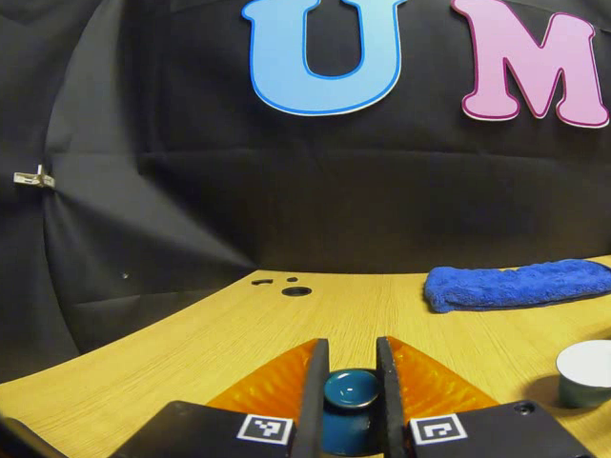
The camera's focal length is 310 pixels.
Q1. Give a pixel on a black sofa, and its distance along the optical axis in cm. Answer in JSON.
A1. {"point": null, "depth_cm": null}

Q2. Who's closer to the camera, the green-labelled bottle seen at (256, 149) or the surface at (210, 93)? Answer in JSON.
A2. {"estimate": null}

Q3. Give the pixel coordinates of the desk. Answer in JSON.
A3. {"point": [201, 348]}

